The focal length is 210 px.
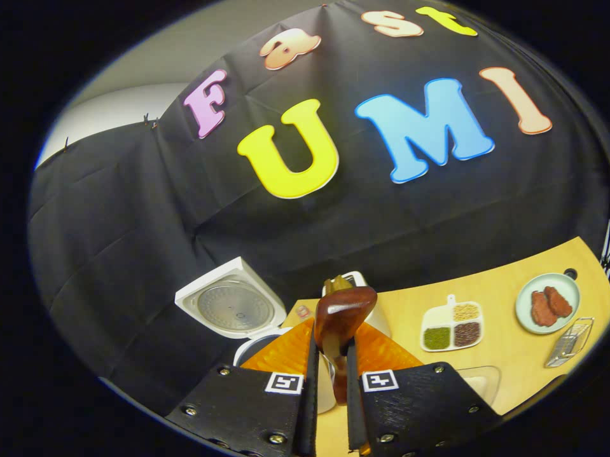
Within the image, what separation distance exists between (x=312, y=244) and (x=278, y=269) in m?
0.230

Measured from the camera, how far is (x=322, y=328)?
0.091 m

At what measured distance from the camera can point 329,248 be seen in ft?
2.365

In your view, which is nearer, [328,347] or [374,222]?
[328,347]

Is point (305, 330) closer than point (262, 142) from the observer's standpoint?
Yes

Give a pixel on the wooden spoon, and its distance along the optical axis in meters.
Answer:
(341, 317), 0.085 meters

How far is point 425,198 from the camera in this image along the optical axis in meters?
0.528

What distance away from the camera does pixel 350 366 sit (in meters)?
0.076

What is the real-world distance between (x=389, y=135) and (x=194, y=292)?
0.693 meters

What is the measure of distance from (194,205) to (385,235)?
809 millimetres

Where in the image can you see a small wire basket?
[570, 343]

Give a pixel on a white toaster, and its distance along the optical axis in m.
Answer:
(357, 280), 0.536 m

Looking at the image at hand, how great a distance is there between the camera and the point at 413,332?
42.8cm

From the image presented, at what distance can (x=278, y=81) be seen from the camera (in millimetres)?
489

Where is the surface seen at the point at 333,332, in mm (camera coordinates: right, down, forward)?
(13, 60, 90)

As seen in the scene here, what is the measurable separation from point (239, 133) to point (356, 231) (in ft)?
1.833

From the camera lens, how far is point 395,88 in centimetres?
40.5

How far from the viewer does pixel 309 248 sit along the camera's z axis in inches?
29.46

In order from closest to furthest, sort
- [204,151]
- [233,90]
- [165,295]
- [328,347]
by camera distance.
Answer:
1. [328,347]
2. [233,90]
3. [204,151]
4. [165,295]

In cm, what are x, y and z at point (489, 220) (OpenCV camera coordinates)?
(58.7, -3.5, 45.4)
